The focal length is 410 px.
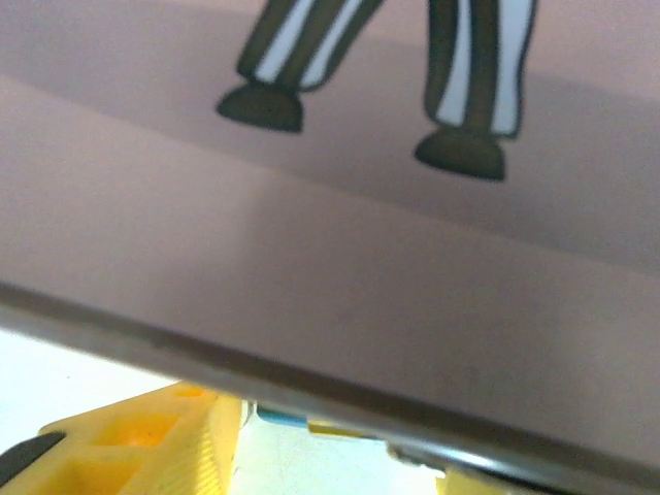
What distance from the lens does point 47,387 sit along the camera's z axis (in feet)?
0.359

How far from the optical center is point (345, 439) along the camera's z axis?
10.7cm

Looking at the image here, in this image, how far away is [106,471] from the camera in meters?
0.060

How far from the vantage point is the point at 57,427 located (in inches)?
2.60

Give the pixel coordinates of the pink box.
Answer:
(341, 289)

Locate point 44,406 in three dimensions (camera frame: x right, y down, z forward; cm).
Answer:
(-7.7, 4.3, 10.9)

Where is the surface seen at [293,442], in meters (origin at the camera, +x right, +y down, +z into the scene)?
(-0.009, 0.052, 0.107)

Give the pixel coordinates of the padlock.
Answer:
[281,417]

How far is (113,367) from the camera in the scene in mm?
110

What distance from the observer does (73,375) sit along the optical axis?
110 mm

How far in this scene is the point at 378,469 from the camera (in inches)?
4.17

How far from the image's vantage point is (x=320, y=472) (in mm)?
106
